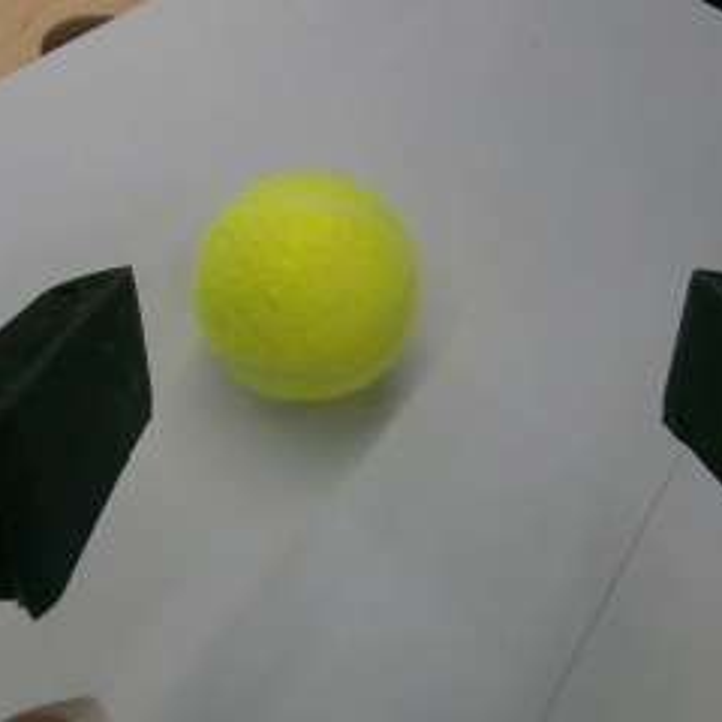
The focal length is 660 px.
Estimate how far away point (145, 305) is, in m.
0.222
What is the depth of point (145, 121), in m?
0.266
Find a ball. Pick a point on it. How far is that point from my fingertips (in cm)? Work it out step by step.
Where the fingertips would meet: pixel (395, 332), depth ≈ 10.8 cm
Ball: pixel (311, 287), depth ≈ 16.5 cm
Forward = object depth - fingertip depth = 16.5 - 10.8 = 5.7 cm
Right of the fingertips ≈ -1.9 cm
Down from the fingertips ≈ -1.4 cm
Total distance = √(forward² + right² + down²) = √(5.7² + (-1.9)² + (-1.4)²) = 6.2 cm
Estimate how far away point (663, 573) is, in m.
0.199
